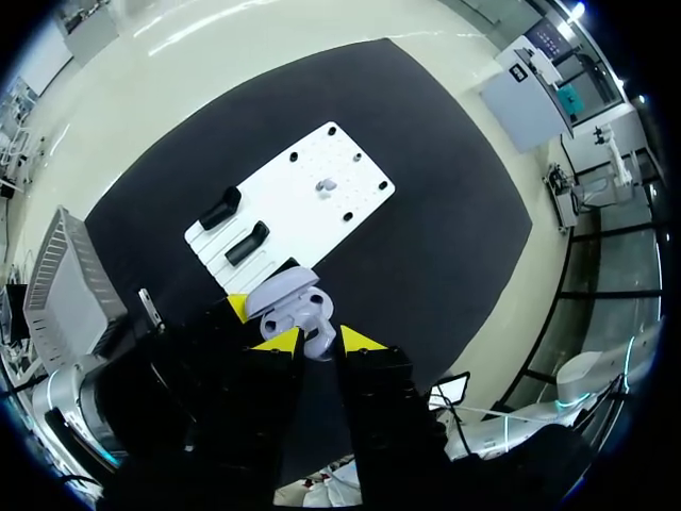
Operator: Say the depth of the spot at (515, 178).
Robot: 1354 millimetres
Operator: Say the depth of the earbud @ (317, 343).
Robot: 107 millimetres
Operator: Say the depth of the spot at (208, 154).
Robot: 298 millimetres
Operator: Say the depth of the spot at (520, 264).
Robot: 1174 millimetres
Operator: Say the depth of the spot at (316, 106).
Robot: 341 millimetres
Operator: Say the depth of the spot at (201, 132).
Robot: 299 millimetres
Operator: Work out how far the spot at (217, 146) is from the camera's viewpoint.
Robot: 302 millimetres
